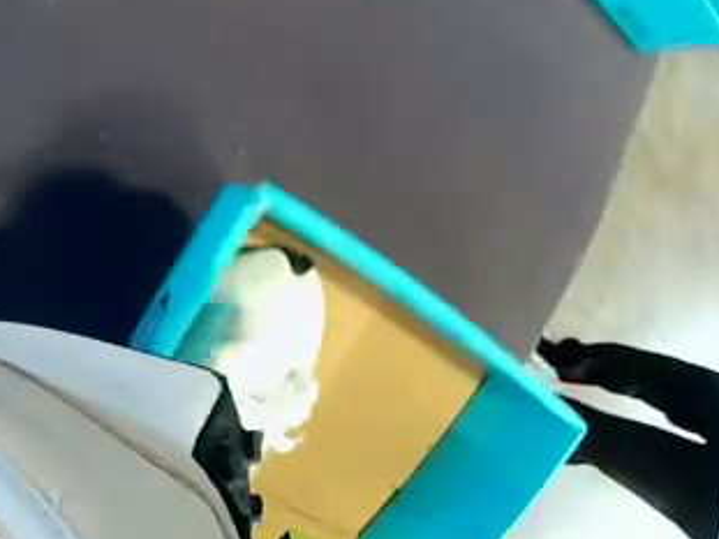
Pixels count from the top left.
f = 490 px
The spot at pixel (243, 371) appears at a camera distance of twelve inches.
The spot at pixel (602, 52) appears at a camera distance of eighteen inches.
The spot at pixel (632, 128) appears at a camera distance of nineteen inches.
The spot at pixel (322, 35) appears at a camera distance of fourteen inches.
